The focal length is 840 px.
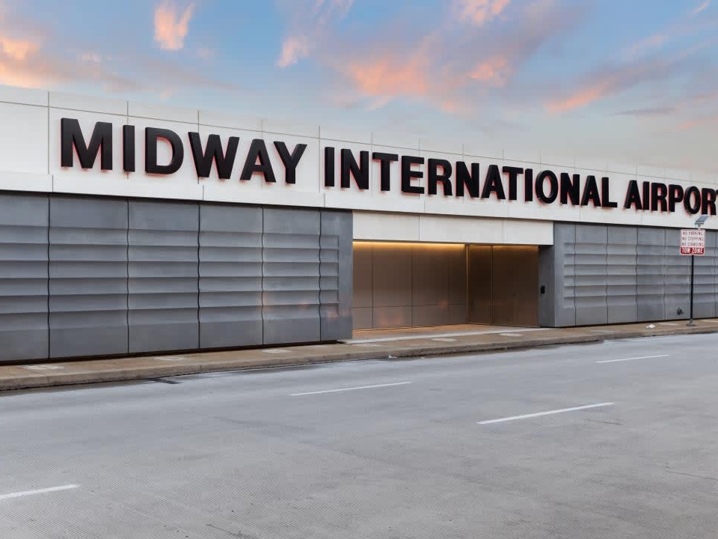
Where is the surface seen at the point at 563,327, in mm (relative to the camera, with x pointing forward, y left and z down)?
(28256, -6915, 1959)

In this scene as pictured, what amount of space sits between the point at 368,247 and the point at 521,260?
5.60 m

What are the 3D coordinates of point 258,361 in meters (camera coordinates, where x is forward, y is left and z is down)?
(17.79, 2.14, 1.95)

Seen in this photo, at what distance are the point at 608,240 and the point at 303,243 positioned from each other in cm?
1335

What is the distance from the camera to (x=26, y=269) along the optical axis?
17244mm

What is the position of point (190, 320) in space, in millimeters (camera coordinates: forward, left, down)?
(19606, 3958, 1185)

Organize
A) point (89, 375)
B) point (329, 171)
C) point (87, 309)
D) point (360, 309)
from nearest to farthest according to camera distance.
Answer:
1. point (89, 375)
2. point (87, 309)
3. point (329, 171)
4. point (360, 309)

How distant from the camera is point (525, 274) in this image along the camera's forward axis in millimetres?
29349

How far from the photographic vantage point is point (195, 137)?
64.6 ft

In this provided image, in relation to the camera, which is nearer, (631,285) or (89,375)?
(89,375)

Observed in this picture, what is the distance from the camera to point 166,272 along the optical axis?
19.2 meters

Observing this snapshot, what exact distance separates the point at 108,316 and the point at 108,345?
64 cm

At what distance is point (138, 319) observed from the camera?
1881 cm

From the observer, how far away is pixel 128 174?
18.6 meters

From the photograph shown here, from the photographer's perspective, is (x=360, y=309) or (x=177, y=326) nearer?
(x=177, y=326)

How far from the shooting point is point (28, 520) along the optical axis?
6435 millimetres

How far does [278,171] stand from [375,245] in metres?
7.79

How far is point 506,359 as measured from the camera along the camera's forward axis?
763 inches

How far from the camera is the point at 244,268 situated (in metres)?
20.5

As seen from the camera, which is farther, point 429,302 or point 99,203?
point 429,302

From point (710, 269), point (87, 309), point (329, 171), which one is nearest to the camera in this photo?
point (87, 309)

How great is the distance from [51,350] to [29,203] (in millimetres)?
3105

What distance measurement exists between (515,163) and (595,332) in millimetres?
5969
